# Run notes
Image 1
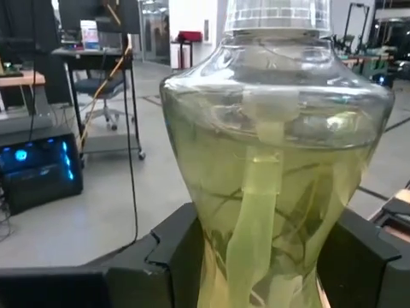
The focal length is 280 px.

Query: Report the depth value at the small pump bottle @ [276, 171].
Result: 0.2 ft
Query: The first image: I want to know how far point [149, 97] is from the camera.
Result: 16.1 ft
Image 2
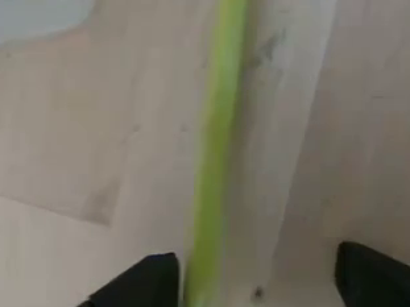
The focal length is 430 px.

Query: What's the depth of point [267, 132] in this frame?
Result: 0.3 ft
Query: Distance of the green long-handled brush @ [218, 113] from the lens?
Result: 0.3 ft
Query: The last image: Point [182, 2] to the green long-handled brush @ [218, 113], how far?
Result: 0.1 ft
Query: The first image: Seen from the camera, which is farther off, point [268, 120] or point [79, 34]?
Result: point [79, 34]
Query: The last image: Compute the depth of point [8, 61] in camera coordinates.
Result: 0.4 ft
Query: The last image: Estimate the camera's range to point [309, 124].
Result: 0.3 ft
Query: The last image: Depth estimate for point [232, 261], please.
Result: 0.3 ft
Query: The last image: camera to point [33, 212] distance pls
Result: 0.4 ft
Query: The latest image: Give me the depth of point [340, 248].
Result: 0.3 ft
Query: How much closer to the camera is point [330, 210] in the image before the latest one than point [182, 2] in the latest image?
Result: 0.1 ft
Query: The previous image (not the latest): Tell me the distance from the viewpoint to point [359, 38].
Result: 16.1 ft
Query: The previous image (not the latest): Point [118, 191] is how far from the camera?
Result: 7.2 ft
